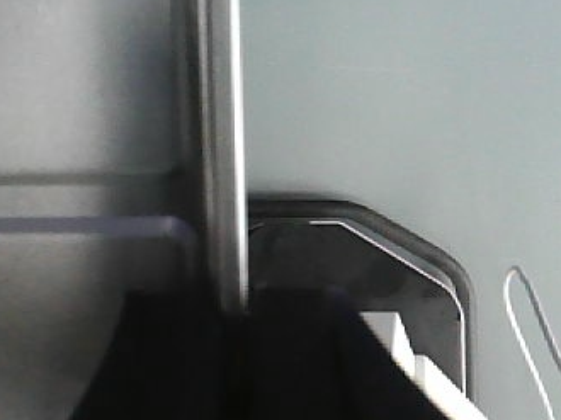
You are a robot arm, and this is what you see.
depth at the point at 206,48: 107 mm
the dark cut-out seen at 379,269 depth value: 967 mm
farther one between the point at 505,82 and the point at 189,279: the point at 505,82
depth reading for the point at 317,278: 1149 mm
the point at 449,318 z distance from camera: 1009 mm
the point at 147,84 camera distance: 109 mm
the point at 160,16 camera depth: 106 mm
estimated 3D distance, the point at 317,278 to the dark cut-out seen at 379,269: 195 mm
